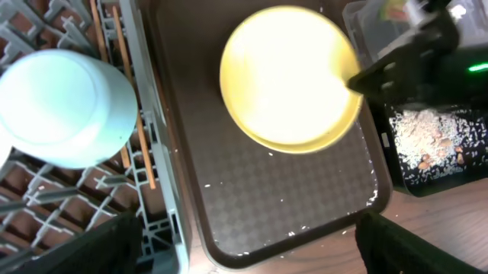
The approach depth from the fingertips to the black tray at x=275, y=198 is about 20.6 centimetres.
The off-center distance of the yellow plate at x=288, y=65 from the gripper centerline is 6.0 centimetres to the right.
For the fingertips to be even with the white cup at x=69, y=101, the arm must advance 13.6 centimetres.
